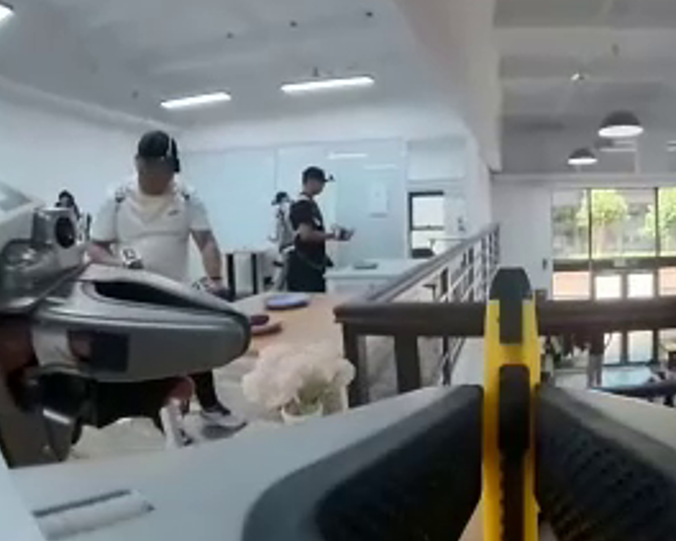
Camera-wise, the surface at 515,242 or the surface at 403,129, which is closer? Tell me briefly. Answer: The surface at 403,129 is nearer the lens.
which one closer to camera, the surface at 298,355 or the surface at 569,216? Tell me briefly. Answer: That's the surface at 298,355.
Find the depth of the surface at 641,198. No need to be exact. Tell me briefly. Answer: About 5.5 metres from the camera.
So how far away from us is the surface at 339,173 in this picture? No need to be exact. Tell me briefly. Answer: 5.8 metres.
At what distance from the camera does the surface at 664,244 appear? No need to be exact. Tell me briefly. Answer: 5.5 metres.
Distance between the surface at 403,129 and the surface at 664,244 please
No need to be exact. Tell me briefly. Answer: Around 5.4 metres, point to point.
